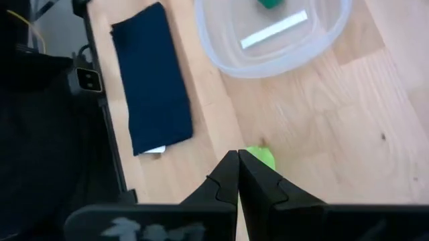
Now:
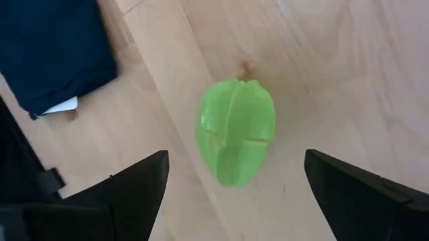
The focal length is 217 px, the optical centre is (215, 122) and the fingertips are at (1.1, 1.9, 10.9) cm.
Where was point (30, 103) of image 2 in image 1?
[140, 146]
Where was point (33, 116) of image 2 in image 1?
[136, 153]
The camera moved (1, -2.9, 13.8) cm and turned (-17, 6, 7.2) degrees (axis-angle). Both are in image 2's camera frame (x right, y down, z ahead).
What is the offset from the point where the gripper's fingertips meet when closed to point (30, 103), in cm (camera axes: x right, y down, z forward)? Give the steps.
Match in image 1: (140, 146)
Lens distortion: small
Without the rotation = (140, 146) rotated by (17, -6, -7.2) degrees = (113, 92)
Shift in x = 113 - 30 = 83 px
Pixels from centre = 113 - 215 = -102 px
Depth = (focal length · move right - pixels from centre · move ahead) / shift = (217 · 1 - (-102) · 13.8) / 83 = (217 - (-1407.6)) / 83 = 1624.6 / 83 = 19.6 cm
Right of the camera ≈ -16.9 cm
Down from the camera ≈ -1.7 cm
From the fingertips = (right, down, depth) - fingertips = (-16.9, -1.7, 19.6) - (1.1, 1.9, 10.9) = (-18.0, -3.6, 8.7) cm
Would closing now pinch that exact spot? no
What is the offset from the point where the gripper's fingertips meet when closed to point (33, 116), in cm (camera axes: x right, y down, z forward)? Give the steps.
Match in image 1: (136, 153)
Lens distortion: small
Without the rotation = (136, 153) rotated by (17, -6, -7.2) degrees = (110, 100)
Shift in x = 110 - 33 = 77 px
Pixels from centre = 110 - 215 = -105 px
Depth = (focal length · move right - pixels from centre · move ahead) / shift = (217 · 1 - (-105) · 13.8) / 77 = (217 - (-1449)) / 77 = 1666 / 77 = 21.6 cm
Right of the camera ≈ -18.4 cm
Down from the camera ≈ -0.5 cm
From the fingertips = (right, down, depth) - fingertips = (-18.4, -0.5, 21.6) - (1.1, 1.9, 10.9) = (-19.5, -2.4, 10.7) cm
Would closing now pinch that exact spot? no
